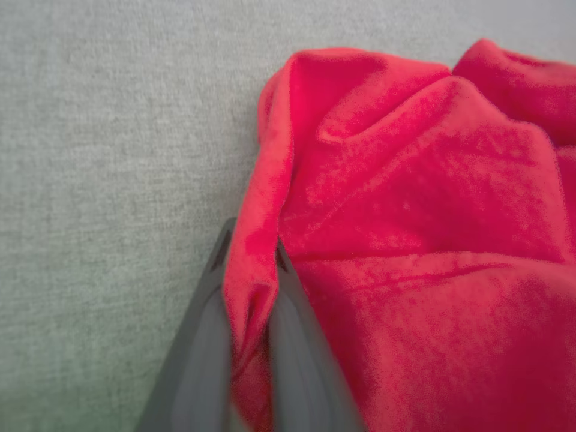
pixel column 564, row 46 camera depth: 249 millimetres
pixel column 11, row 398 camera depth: 73 millimetres
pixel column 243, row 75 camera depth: 127 millimetres
